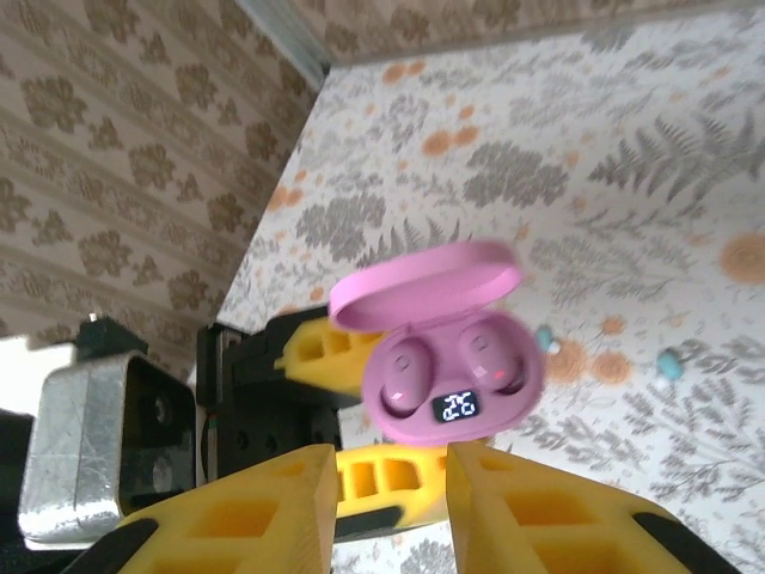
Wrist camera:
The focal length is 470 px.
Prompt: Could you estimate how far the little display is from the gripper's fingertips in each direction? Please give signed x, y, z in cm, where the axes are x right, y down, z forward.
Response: (2.1, 0.1, 5.0)

